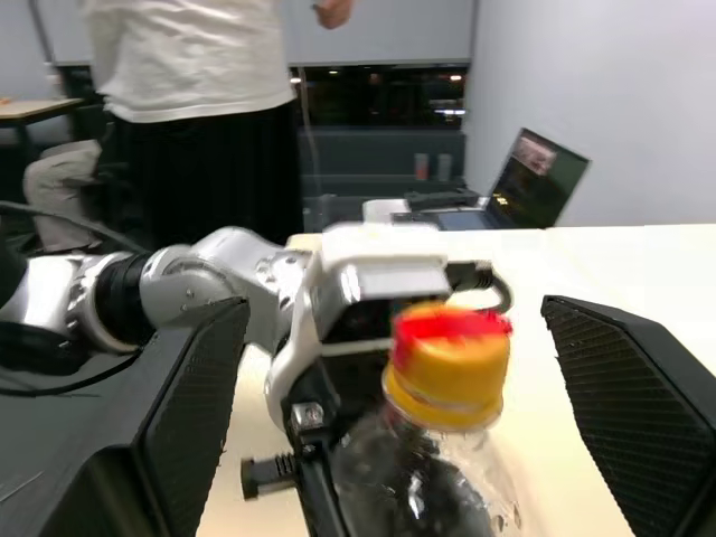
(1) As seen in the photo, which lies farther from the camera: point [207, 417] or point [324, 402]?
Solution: Point [324, 402].
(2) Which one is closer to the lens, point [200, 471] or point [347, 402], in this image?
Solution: Point [200, 471].
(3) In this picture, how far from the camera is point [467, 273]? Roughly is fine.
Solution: 17 centimeters.
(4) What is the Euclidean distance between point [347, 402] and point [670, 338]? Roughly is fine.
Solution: 10 centimeters.
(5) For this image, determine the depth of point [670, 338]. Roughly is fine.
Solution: 8 centimeters.
